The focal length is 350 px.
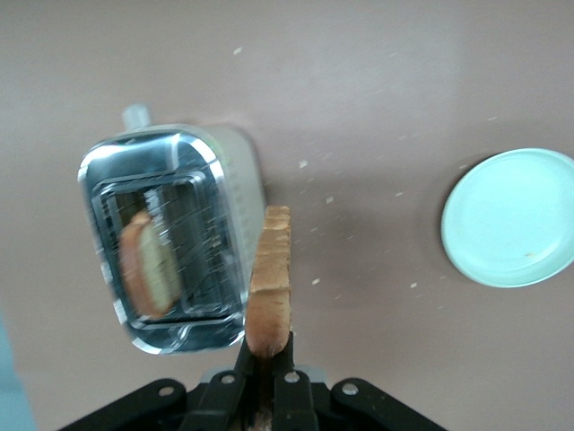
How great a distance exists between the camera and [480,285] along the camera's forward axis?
52.9 cm

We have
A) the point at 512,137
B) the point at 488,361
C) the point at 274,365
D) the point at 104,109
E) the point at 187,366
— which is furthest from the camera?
the point at 187,366

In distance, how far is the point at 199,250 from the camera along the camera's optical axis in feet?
1.268

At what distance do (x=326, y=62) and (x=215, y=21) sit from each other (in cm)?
16.0

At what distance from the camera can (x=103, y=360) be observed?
634 millimetres

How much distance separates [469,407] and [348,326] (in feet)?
0.844

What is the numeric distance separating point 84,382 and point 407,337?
59.8cm

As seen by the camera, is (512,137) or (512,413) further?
(512,413)

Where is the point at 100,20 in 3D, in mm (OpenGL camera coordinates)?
(-262, 275, -477)

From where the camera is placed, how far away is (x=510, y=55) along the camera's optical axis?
1.457 ft

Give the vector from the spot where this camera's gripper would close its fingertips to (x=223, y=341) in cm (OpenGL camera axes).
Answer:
(-6.4, -7.4, -22.3)

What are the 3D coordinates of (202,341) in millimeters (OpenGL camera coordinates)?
(-98, -137, -387)

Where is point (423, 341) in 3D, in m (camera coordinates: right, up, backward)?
(0.218, -0.199, -0.563)

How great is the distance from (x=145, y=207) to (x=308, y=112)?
0.254m

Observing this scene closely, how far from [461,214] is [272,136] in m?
0.292

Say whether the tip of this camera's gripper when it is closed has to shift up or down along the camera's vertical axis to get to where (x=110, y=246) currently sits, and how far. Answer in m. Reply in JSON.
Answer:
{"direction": "up", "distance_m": 0.033}

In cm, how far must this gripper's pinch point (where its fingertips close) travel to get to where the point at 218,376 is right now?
4.8

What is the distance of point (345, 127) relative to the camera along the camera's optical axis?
48.6 cm

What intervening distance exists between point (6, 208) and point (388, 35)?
0.647 m

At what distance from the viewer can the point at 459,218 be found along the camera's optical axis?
0.495 metres

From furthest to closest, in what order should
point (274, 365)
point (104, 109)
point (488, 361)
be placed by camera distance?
point (488, 361)
point (104, 109)
point (274, 365)

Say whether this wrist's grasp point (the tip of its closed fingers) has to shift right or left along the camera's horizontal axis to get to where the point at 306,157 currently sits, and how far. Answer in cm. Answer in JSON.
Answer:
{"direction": "right", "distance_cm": 3.4}

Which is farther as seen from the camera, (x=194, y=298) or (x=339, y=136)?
(x=339, y=136)

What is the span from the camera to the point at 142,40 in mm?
480

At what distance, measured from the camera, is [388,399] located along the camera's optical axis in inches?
4.14

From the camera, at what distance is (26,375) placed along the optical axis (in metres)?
0.660
